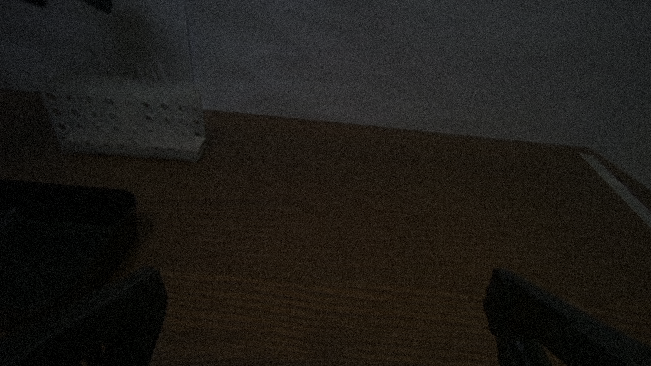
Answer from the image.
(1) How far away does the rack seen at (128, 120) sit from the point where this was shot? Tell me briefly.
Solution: Looks like 0.427 metres.
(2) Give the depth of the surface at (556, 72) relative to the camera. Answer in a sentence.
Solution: The depth is 0.563 metres.
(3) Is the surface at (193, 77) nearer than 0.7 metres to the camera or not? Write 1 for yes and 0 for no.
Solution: 1
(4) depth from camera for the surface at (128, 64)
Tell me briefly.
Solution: Approximately 0.571 metres.
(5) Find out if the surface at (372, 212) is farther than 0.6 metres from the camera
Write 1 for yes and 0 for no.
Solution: 0
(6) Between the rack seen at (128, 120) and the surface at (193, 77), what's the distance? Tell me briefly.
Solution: Just about 0.192 metres.
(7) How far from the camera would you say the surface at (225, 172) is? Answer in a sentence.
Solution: That's 0.448 metres.
